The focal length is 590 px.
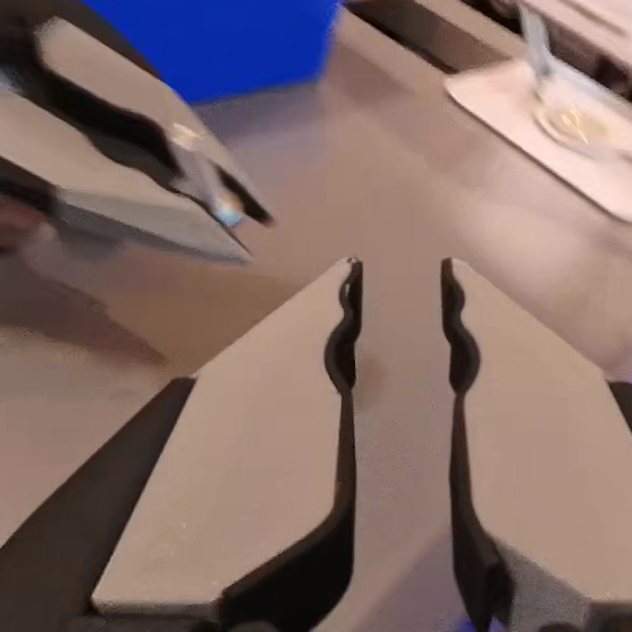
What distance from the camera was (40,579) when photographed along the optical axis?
0.070 m

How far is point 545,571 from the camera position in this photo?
0.063 meters

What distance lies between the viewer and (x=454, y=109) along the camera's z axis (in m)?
0.532

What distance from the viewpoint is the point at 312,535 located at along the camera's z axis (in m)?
0.070

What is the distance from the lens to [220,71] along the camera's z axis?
0.458 metres

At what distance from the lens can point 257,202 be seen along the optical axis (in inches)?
9.47

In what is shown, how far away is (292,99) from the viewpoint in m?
0.494

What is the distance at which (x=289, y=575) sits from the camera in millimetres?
68

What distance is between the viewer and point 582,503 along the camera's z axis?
0.228 feet
